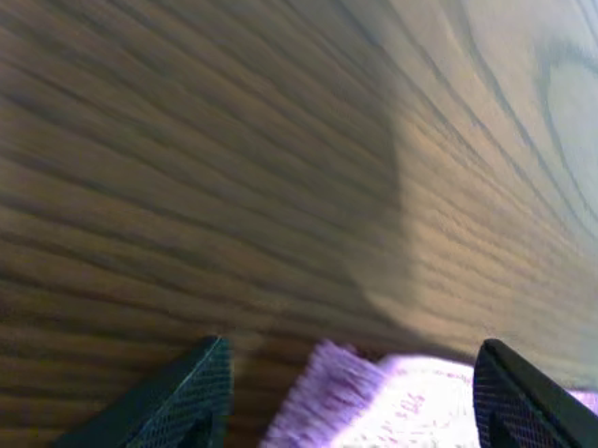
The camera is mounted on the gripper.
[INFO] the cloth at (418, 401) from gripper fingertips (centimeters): 7
